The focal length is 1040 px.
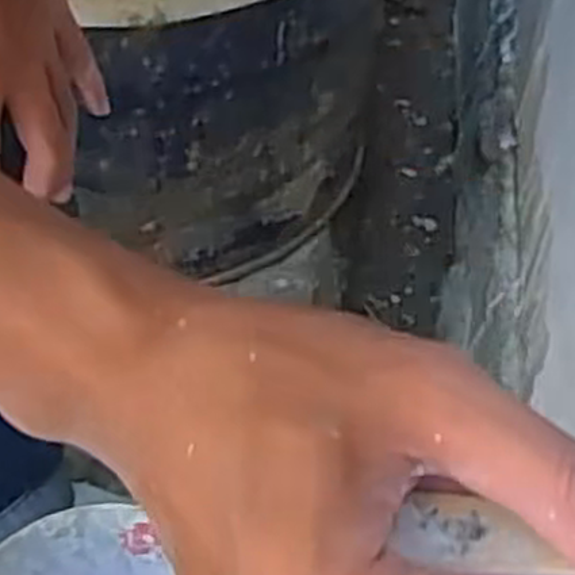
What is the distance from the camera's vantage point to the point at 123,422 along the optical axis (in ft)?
0.732

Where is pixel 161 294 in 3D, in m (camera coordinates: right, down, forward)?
(-0.027, 0.002, 0.225)

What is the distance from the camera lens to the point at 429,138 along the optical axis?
141.8cm

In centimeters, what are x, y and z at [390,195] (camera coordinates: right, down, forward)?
(12.7, -11.1, 131.7)

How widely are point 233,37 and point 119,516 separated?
408 millimetres

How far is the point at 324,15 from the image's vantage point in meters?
0.899

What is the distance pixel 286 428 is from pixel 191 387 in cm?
2.3

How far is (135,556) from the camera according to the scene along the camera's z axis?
667 mm

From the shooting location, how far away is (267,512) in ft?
0.650

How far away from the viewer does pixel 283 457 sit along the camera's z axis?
201mm

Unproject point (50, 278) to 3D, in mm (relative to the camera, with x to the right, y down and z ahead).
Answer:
(-50, -2, 220)

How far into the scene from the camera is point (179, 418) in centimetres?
21.5

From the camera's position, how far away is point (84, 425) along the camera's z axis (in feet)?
0.760

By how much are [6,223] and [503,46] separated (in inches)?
43.63

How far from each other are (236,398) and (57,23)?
0.318 meters

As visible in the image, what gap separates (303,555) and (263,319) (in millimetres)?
52

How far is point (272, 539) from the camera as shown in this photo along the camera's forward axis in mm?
196
